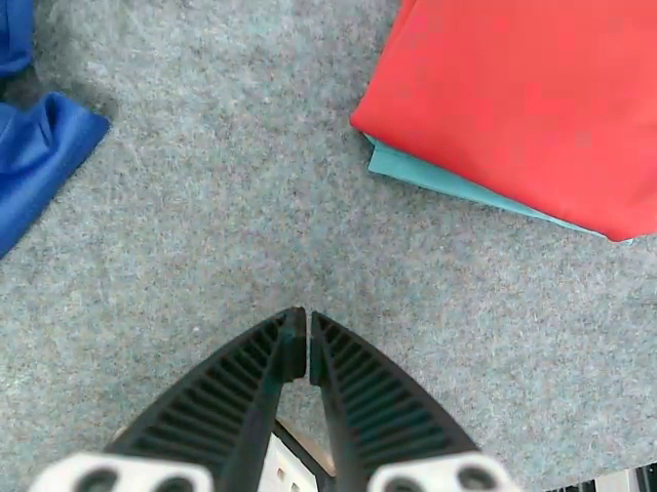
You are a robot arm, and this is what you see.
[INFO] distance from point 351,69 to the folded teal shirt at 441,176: 7.3 centimeters.
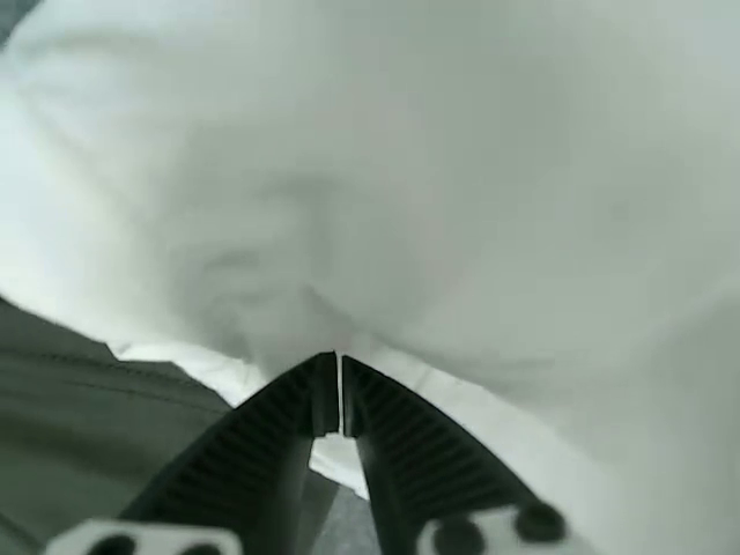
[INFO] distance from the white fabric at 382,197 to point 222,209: 4.5 centimeters.
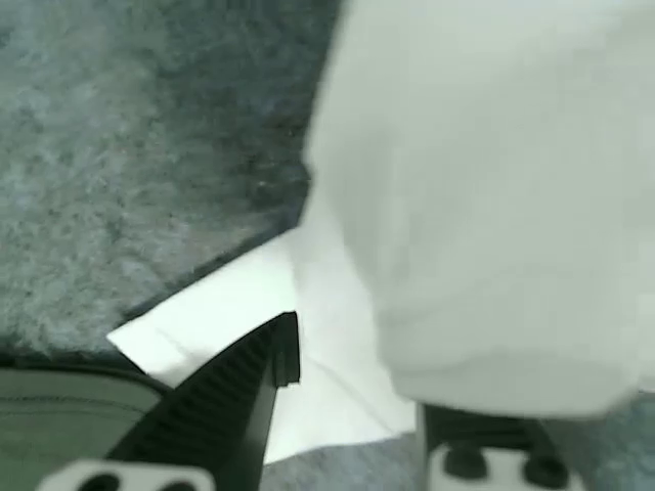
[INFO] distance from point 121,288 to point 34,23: 8.6 centimeters.
